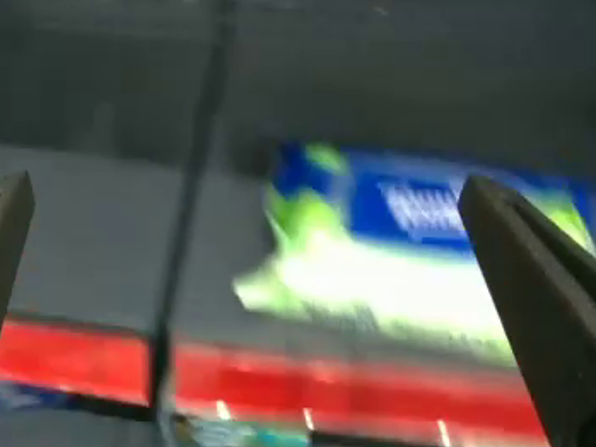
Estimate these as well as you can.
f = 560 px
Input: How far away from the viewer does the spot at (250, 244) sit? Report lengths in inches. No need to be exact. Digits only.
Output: 14
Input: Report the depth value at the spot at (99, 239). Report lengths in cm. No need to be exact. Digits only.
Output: 35
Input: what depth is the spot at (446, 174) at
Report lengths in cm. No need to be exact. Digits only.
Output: 35
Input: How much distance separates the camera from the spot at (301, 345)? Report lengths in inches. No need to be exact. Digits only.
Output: 13
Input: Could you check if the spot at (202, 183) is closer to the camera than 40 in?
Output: Yes
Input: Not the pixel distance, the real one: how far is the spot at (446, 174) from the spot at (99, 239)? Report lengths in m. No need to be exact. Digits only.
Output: 0.22
